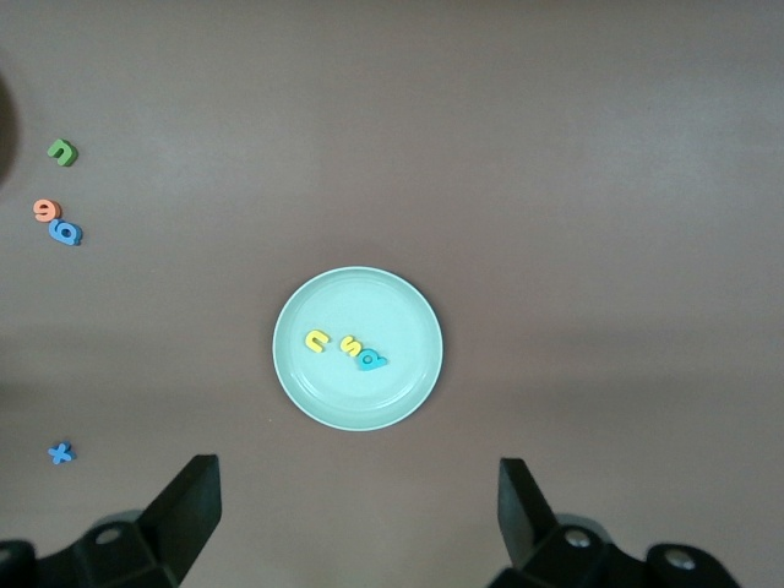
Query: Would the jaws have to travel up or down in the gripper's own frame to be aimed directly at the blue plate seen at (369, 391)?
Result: down
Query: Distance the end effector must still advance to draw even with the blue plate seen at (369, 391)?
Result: 41.0 cm
